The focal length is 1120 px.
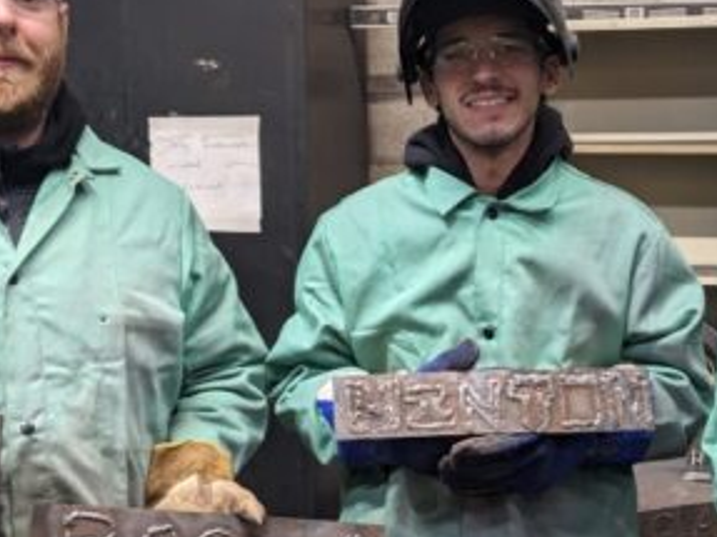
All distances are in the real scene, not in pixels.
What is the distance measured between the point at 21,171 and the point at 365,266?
47 centimetres

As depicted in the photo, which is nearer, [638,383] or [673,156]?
[638,383]

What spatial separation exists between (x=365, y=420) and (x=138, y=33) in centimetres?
158

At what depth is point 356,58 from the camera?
10.3 ft

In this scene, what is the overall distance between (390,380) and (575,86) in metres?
1.94

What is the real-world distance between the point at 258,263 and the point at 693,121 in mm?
1289

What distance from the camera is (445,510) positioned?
1503 mm

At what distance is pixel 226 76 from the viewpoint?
266cm

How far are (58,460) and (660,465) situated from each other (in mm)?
1681

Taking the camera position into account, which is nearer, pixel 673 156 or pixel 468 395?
pixel 468 395

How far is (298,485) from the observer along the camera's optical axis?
8.79 ft

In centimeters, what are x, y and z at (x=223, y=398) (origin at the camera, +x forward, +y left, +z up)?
(156, 18, -18)

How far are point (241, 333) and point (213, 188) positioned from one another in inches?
45.1

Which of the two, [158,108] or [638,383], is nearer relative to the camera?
[638,383]

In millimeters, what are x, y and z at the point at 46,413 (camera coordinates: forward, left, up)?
(1404, 380, -177)

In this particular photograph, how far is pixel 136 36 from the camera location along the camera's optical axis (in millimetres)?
2699

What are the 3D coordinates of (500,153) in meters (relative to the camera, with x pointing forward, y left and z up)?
(1.56, -0.20, 0.16)

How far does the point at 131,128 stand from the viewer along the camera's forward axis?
2742mm

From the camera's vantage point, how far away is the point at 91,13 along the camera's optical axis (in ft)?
8.91

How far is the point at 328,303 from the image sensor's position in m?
1.61

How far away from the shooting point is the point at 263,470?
2.71 meters

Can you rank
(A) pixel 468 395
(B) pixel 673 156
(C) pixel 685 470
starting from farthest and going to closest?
(B) pixel 673 156 > (C) pixel 685 470 > (A) pixel 468 395

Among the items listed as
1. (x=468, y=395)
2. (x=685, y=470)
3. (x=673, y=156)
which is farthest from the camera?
(x=673, y=156)
